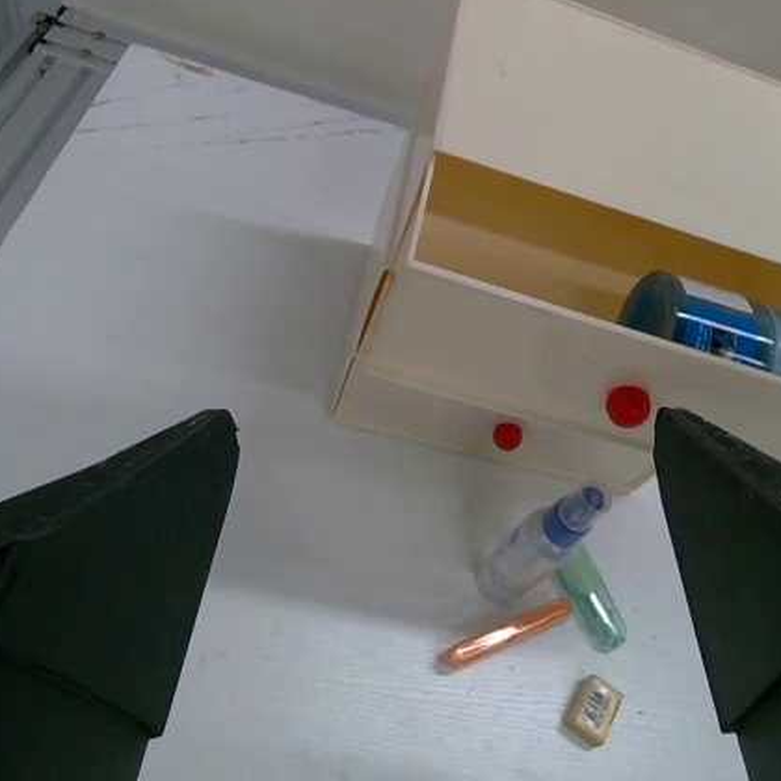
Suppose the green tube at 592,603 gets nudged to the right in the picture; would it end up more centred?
No
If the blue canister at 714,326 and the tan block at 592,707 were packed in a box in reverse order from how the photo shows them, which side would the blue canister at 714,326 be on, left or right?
Left
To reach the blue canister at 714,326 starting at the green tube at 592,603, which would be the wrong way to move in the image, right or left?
Left
